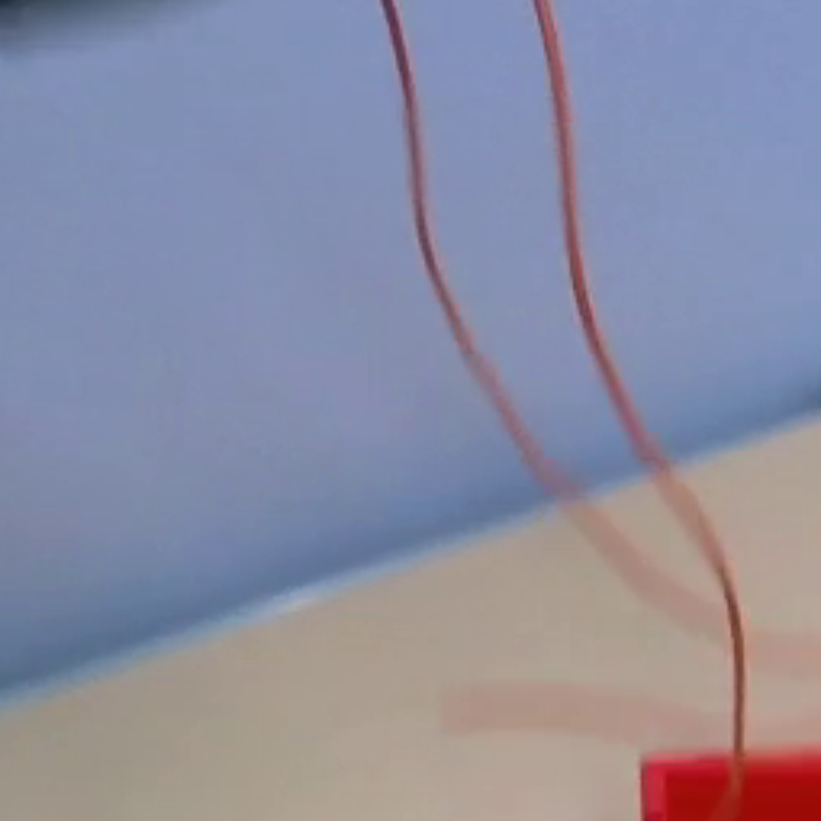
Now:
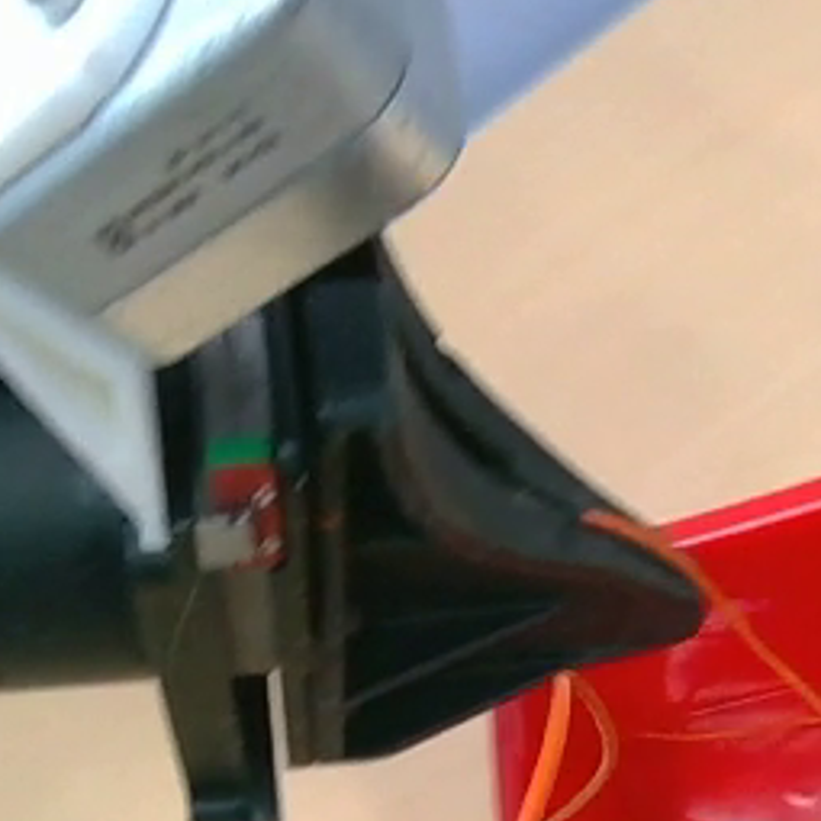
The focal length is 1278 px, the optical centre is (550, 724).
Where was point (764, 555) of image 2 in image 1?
[812, 786]
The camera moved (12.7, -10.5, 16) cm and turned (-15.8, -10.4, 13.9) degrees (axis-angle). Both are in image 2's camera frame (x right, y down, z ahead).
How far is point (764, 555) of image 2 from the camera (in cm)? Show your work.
Same point in image 1: (812, 786)
Lens distortion: small
Corrected for the turn = (812, 786) rotated by (15.8, 10.4, -13.9) degrees = (1041, 322)
Parallax in x = 1041 - 764 = 277 px
Pixels from centre = 1041 - 550 = 491 px
Depth = (focal length * move right - pixels from centre * move ahead) / parallax = (1278 * 12.7 - 491 * 16) / 277 = (16230.6 - 7856) / 277 = 8374.6 / 277 = 30.2 cm
